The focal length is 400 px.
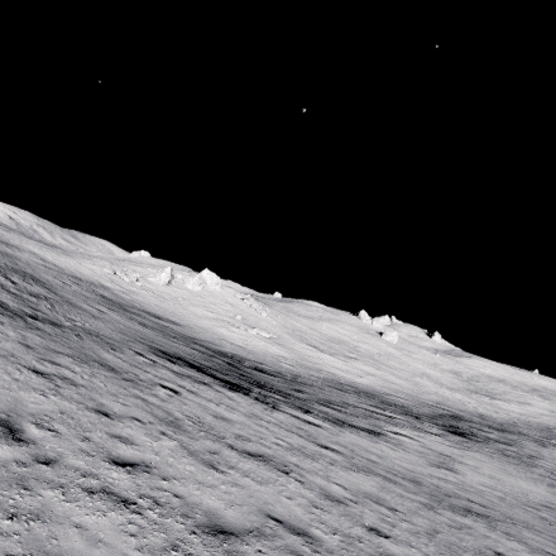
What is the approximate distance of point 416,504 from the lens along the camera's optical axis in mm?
11485

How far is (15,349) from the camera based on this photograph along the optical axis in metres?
10.4

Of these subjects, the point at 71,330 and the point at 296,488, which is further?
the point at 71,330

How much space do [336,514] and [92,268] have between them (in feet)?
132

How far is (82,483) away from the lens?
19.5 ft

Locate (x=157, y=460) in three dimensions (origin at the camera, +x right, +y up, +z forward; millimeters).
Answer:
(-2454, -3734, 7716)

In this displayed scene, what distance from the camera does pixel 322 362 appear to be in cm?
4496

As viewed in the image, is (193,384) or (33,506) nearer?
(33,506)

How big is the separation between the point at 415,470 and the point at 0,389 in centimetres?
1412

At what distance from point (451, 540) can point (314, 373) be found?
2632cm

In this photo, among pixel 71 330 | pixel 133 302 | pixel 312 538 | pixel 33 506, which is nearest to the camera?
pixel 33 506

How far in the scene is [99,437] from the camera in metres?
7.62

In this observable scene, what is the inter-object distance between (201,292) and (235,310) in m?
5.24

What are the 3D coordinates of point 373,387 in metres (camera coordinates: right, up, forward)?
(9.31, -11.18, 40.78)

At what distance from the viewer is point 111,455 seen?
7.16m

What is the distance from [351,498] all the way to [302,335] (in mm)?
44750

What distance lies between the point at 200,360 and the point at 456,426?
22820mm

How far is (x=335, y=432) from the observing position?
651 inches

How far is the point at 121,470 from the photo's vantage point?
679 centimetres

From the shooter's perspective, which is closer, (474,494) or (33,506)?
(33,506)

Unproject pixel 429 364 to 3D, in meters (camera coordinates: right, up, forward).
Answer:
(27.75, -16.75, 77.77)

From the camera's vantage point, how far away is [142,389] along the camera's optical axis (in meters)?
11.5

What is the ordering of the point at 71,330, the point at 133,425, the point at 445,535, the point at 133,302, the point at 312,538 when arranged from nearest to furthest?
the point at 312,538
the point at 133,425
the point at 445,535
the point at 71,330
the point at 133,302
